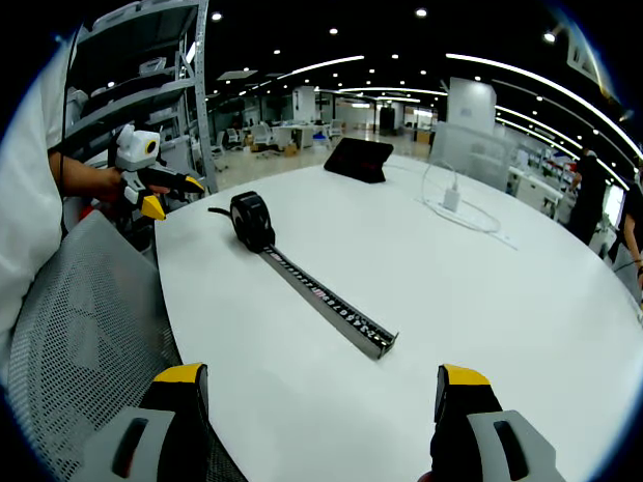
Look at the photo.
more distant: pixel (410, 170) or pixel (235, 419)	pixel (410, 170)
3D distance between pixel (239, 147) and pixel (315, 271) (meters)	5.36
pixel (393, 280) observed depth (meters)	0.27
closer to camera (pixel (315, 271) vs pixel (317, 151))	pixel (315, 271)
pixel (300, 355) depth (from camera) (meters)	0.19
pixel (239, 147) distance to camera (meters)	4.70
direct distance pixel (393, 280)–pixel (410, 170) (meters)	0.64
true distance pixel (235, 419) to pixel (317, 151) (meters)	4.48
